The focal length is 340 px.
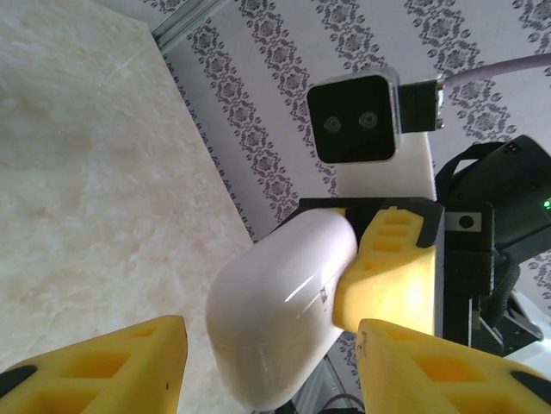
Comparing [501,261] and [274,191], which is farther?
[274,191]

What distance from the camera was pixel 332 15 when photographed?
636 mm

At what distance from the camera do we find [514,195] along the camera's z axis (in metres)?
0.201

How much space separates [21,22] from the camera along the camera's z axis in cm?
42.4

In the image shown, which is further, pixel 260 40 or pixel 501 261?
pixel 260 40

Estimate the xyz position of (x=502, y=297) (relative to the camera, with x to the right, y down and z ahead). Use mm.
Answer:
(159, 59, 229)

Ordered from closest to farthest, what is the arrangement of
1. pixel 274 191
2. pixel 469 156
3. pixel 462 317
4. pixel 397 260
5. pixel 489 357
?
pixel 489 357 < pixel 397 260 < pixel 462 317 < pixel 469 156 < pixel 274 191

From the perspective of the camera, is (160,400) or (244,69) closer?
(160,400)

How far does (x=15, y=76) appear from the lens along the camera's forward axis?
1.266ft

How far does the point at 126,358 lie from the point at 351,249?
2.83 inches

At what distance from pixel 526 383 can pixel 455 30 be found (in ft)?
2.191

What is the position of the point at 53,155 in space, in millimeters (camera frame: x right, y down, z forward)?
(-249, -62, 387)

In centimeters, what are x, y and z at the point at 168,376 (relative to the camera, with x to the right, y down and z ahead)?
(-2.4, 3.9, 7.8)

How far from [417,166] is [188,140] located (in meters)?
0.541

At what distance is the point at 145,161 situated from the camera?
1.703ft

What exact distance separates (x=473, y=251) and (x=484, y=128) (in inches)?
21.07

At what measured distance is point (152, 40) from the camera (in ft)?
2.257

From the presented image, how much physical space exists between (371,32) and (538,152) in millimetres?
513

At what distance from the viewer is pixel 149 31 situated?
692 millimetres

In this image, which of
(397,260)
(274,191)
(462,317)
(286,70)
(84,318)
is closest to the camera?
(397,260)

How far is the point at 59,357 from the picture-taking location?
6.6cm

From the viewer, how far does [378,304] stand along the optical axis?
0.102 m

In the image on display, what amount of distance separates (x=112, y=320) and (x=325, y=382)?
517 mm
